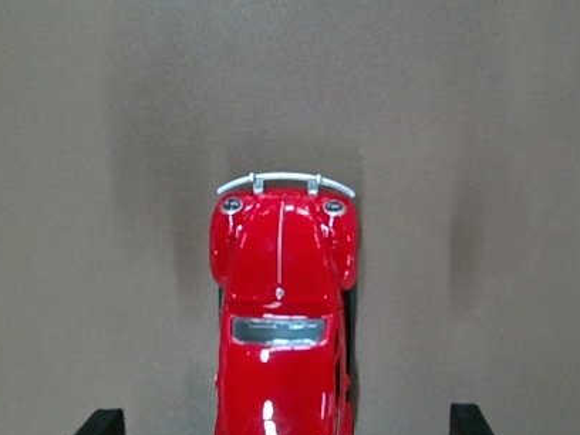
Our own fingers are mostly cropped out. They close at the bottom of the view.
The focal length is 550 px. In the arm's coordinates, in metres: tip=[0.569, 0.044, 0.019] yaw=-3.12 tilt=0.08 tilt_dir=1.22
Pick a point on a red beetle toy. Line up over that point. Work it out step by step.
Red beetle toy: pixel (280, 344)
Spot straight below the gripper: (291, 417)
Error right in the image ≈ -0.001 m
Error up in the image ≈ 0.025 m
Image right, in the arm's axes = (cos(yaw), sin(yaw)) = (cos(-3.12), sin(-3.12)) = (-1.000, -0.022)
Image up, in the arm's axes = (-sin(yaw), cos(yaw)) = (0.022, -1.000)
Move = error right * image right + error up * image up = -0.001 * (-1.000, -0.022) + 0.025 * (0.022, -1.000) = (0.002, -0.025) m
Goal = tip + move = (0.569, 0.044) + (0.002, -0.025) = (0.571, 0.019) m
Length of the move = sqrt(0.002^2 + (-0.025)^2) = 0.025 m
Lined up before moving (within 0.02 m)? 0.025 >= 0.02, so no
